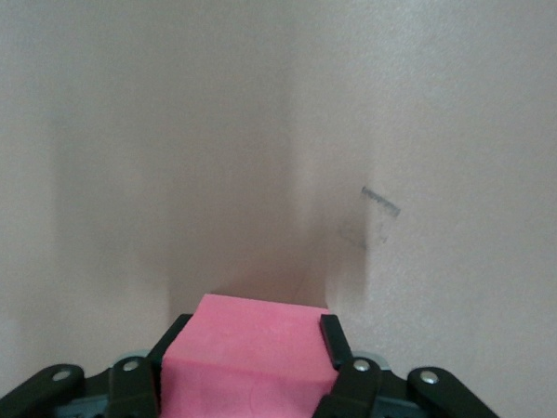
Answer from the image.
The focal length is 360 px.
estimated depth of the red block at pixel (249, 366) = 11.1 cm
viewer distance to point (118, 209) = 17.0 cm
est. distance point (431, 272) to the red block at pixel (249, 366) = 9.6 cm
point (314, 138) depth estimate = 16.1 cm
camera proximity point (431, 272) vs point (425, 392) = Point (425, 392)
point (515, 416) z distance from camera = 16.6 cm
